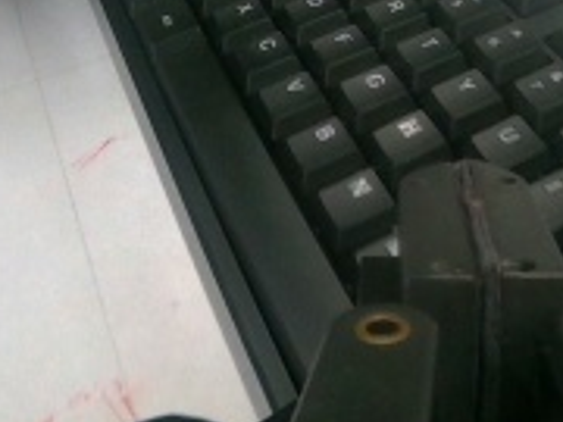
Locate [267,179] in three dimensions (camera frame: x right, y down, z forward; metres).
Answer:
(-0.003, -0.008, 0.164)

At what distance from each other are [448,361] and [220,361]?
0.091 metres

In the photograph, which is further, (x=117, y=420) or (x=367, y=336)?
(x=117, y=420)

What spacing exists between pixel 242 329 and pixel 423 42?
0.088 meters

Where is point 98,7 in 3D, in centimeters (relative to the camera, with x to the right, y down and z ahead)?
(-6.1, -7.0, 24.2)

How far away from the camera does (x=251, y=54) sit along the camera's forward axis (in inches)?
7.38

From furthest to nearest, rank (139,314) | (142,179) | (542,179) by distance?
(142,179) > (139,314) > (542,179)

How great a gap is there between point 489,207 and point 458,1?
0.116m

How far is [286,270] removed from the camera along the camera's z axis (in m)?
0.149

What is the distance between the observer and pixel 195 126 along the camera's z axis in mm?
178

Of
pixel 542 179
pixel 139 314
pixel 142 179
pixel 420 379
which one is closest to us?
pixel 420 379

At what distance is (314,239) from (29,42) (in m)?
0.138

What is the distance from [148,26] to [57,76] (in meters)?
0.039

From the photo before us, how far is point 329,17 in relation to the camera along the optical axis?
0.190 meters

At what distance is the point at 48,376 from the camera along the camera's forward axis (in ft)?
0.542

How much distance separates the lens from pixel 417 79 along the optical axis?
0.562 ft

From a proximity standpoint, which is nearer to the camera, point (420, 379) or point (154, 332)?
point (420, 379)

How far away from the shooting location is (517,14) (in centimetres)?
18.2

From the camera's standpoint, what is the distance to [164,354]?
163 millimetres

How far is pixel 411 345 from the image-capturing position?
67 mm

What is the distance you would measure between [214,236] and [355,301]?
0.038 m

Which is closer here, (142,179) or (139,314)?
(139,314)

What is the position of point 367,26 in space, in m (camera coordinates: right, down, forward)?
(0.024, -0.052, 0.188)
